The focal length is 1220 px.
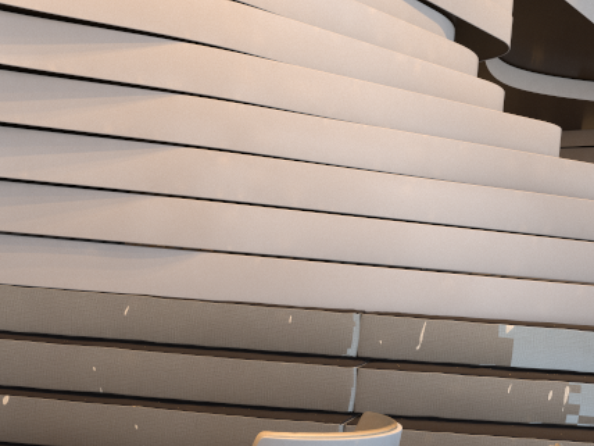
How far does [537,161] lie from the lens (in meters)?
5.34

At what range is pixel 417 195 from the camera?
4796mm

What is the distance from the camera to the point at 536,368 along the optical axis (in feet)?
15.2

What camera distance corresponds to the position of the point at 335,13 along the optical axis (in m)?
4.97

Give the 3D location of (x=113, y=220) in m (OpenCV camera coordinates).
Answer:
(-0.64, -0.01, 4.21)

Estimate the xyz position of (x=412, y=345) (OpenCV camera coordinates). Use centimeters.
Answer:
(42, 45, 449)

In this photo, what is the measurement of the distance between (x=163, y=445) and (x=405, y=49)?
227 cm

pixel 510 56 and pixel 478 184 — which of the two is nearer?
pixel 478 184

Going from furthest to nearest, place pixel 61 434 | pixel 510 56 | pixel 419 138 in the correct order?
1. pixel 510 56
2. pixel 419 138
3. pixel 61 434

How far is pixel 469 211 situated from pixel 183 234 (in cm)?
127

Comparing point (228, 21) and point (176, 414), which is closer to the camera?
point (176, 414)

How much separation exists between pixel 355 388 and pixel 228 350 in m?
0.47

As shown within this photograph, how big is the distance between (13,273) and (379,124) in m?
1.61

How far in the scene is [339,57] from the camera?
4.88 metres

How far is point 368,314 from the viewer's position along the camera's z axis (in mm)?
4445

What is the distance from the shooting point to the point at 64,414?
13.2ft

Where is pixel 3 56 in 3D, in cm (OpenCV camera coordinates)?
(-95, -54, 393)

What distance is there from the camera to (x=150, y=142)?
14.4ft

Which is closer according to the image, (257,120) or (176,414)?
(176,414)

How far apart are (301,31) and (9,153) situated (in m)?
1.27

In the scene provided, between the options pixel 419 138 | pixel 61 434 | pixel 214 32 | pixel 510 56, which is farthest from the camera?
pixel 510 56

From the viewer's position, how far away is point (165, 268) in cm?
428

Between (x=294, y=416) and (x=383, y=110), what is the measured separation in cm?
139
